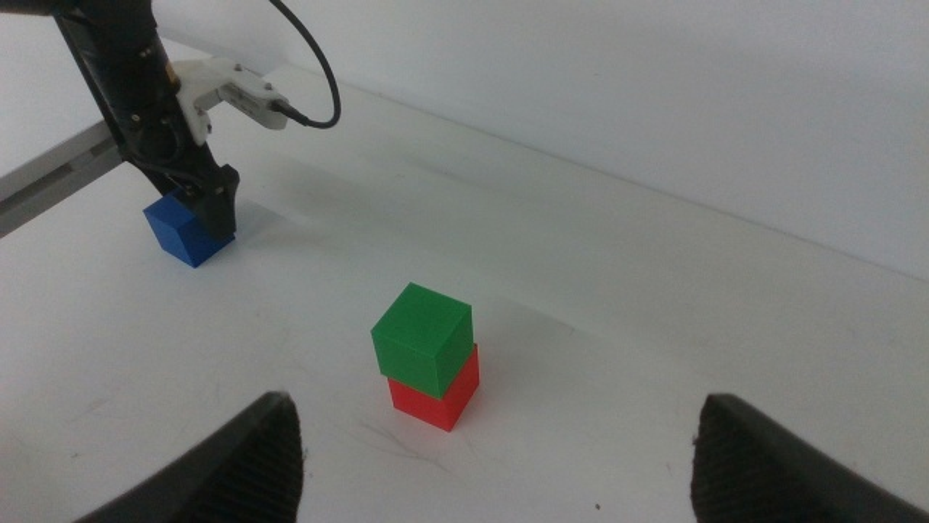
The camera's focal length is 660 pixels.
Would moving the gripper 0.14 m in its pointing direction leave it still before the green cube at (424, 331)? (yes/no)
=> Yes
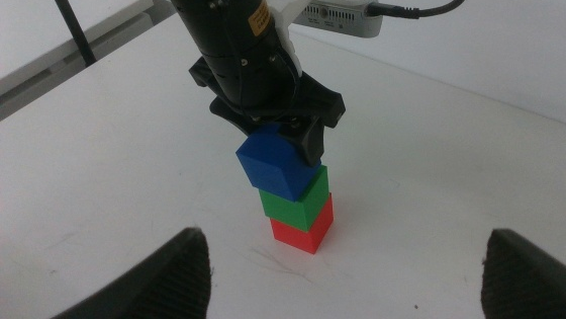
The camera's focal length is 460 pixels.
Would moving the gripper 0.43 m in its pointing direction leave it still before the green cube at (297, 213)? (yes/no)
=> No
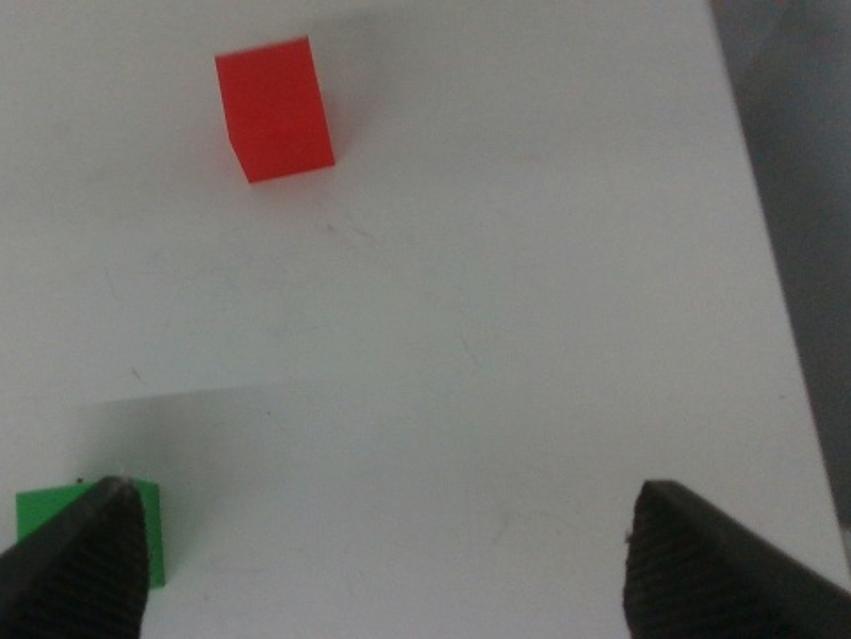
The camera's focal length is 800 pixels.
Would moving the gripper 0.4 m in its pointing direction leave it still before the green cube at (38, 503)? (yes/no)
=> No
